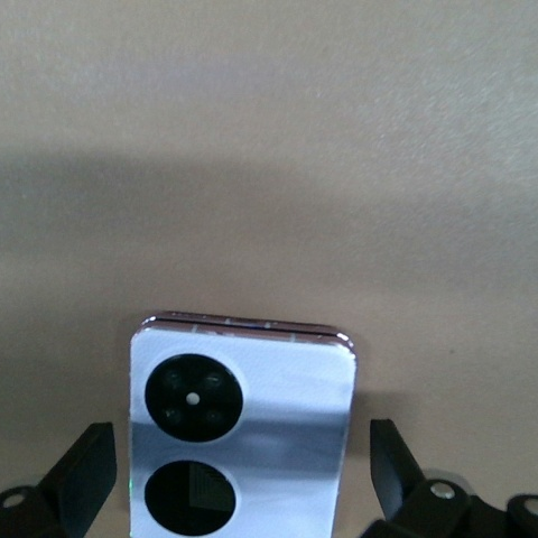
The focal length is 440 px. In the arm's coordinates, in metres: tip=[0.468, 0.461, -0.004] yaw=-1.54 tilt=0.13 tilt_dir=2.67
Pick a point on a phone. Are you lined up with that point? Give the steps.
Phone: pixel (242, 437)
Where the gripper would land: (243, 428)
Error right in the picture ≈ 0.003 m
Error up in the picture ≈ 0.011 m, after correcting for the viewing angle (in raw pixels, the point is below the landing spot)
Picture right, in the arm's axes = (cos(yaw), sin(yaw)) = (cos(-1.54), sin(-1.54)) = (0.031, -1.000)
Picture up, in the arm's axes = (-sin(yaw), cos(yaw)) = (1.000, 0.031)
Move = error right × picture right + error up × picture up = 0.003 × (0.031, -1.000) + 0.011 × (1.000, 0.031) = (0.011, -0.003) m
Goal = tip + move = (0.468, 0.461) + (0.011, -0.003) = (0.479, 0.458) m
Distance to move = √(0.011² + (-0.003)²) = 0.011 m
Lined up (within 0.02 m)? 0.011 < 0.02, so yes
